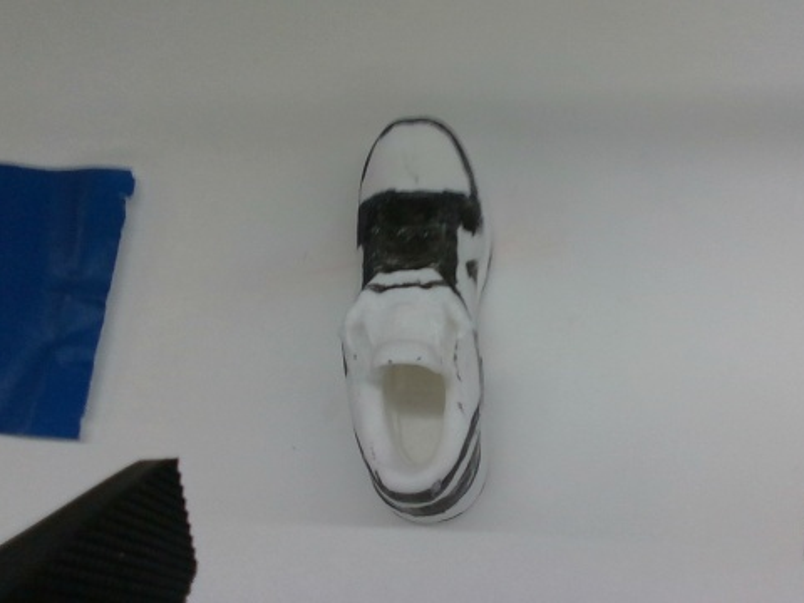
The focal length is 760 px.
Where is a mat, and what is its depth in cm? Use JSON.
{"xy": [20, 293], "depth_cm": 35.2}
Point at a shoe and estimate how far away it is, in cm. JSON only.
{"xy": [419, 319], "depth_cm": 25.8}
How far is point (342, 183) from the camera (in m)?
0.355
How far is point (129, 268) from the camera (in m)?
0.351
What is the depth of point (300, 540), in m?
0.311
